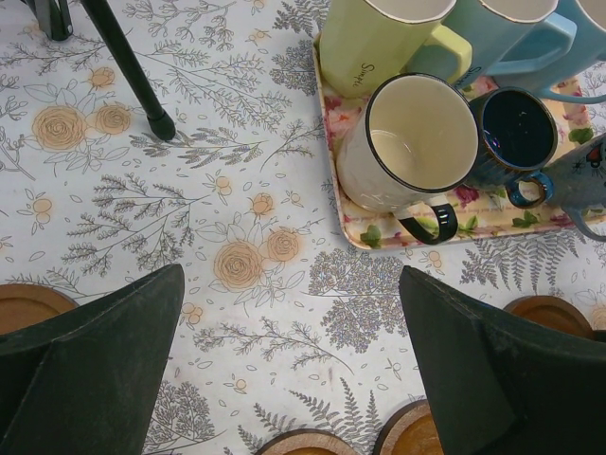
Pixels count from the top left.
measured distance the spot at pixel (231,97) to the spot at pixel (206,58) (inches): 1.7
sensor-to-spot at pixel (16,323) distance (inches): 10.1
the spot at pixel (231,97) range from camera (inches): 13.1
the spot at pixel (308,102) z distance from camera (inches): 13.7
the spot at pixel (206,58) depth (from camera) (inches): 13.2
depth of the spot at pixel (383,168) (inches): 9.8
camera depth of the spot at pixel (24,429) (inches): 2.5
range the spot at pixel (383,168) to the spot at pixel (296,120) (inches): 4.9
